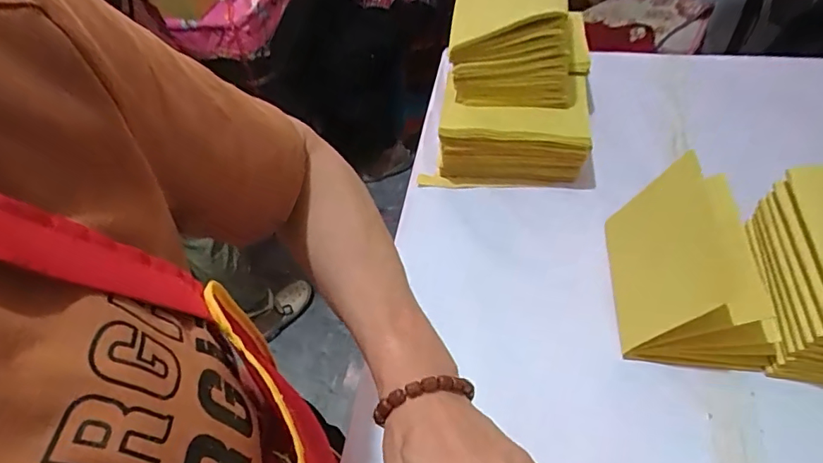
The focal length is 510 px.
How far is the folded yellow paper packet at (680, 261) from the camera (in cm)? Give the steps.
Edge pixels: (690, 151), (690, 367)
Real span ≈ 19.6 cm
Span in pixels = 367 - 151 = 216 px
Depth = focal length · real span / span in pixels = 510 · 19.6 / 216 = 46.3 cm
